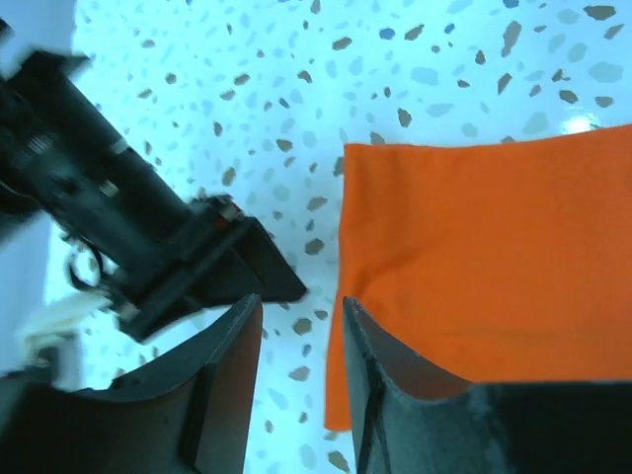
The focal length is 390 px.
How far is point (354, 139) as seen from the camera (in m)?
0.352

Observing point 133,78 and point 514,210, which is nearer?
point 514,210

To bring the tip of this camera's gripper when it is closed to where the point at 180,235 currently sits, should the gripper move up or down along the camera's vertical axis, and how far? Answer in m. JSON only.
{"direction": "up", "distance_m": 0.027}

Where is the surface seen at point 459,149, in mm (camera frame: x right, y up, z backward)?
(100, 66, -280)

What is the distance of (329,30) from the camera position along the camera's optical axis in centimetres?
38.6

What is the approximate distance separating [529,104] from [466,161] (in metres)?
0.076

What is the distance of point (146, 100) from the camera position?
0.487 m

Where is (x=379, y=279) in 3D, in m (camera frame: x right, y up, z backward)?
(0.041, -0.028, -0.275)

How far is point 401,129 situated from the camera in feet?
1.097

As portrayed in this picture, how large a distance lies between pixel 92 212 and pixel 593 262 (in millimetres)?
285

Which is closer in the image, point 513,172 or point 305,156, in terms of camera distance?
point 513,172

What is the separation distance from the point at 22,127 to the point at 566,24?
0.368 metres

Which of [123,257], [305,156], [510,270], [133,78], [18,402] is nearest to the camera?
[18,402]

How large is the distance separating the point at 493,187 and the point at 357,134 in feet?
0.447

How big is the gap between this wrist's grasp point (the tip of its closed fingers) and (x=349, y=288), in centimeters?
13.0

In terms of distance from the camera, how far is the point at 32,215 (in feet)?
0.733

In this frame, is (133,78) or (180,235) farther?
(133,78)

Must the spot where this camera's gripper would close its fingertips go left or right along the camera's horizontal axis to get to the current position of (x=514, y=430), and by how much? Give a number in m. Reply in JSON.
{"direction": "right", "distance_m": 0.024}

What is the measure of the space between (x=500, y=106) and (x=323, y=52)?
0.595ft

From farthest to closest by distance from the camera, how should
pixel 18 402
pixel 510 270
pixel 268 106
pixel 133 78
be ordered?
pixel 133 78, pixel 268 106, pixel 510 270, pixel 18 402

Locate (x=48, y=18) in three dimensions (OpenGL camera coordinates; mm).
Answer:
(-421, 342, -587)

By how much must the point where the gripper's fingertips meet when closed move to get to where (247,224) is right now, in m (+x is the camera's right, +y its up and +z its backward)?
(-0.039, 0.034, -0.093)

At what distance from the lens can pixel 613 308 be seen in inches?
8.45

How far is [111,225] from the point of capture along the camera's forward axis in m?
0.210

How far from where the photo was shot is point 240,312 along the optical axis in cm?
12.1

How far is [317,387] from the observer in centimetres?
32.4

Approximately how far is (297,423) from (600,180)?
0.940ft
